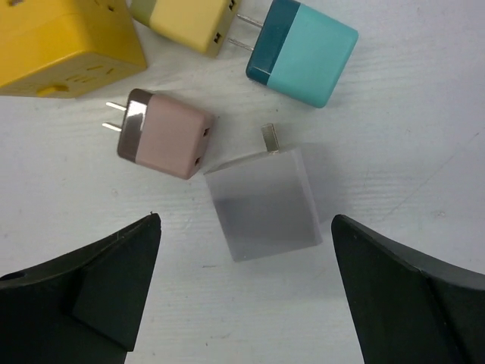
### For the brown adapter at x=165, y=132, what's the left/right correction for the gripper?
left by 4.4 centimeters

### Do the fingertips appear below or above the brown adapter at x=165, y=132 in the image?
below

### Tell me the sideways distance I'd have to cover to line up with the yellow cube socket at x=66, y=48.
left by 7.6 centimeters

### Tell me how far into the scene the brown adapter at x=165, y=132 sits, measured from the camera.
~16.2 centimeters

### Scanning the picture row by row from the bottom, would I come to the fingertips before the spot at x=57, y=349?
no

